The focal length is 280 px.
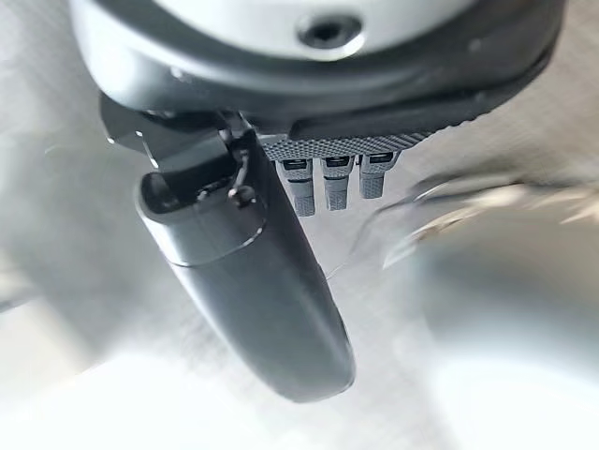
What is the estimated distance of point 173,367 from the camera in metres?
1.005

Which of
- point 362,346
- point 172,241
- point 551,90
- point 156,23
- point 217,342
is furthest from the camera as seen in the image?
point 217,342

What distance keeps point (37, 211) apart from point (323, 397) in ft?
4.713

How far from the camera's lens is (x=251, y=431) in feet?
3.018

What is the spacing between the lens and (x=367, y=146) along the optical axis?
0.307 ft

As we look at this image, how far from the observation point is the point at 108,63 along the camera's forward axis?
0.044 m

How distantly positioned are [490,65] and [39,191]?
4.714ft

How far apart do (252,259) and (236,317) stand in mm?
19

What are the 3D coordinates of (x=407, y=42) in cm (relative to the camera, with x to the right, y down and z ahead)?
(1.6, -2.8, 4.2)

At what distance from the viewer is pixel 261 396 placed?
85.9 centimetres

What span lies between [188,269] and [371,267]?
22.90 inches

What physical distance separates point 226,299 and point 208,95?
0.148 ft

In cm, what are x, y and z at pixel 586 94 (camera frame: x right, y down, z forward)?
(45.0, -21.9, 43.2)

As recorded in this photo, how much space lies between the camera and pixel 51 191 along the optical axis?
1.027m

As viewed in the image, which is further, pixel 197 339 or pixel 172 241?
pixel 197 339

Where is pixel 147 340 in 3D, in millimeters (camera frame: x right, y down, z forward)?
(-551, 385, 1027)

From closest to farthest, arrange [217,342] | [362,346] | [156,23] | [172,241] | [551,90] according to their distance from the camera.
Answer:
1. [156,23]
2. [172,241]
3. [551,90]
4. [362,346]
5. [217,342]

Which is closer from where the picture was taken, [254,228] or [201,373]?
[254,228]

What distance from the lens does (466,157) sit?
1.659ft

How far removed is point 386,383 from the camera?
67.3cm

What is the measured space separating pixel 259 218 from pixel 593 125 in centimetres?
62.9

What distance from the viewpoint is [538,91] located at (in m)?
0.452

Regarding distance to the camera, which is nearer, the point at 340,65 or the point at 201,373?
the point at 340,65
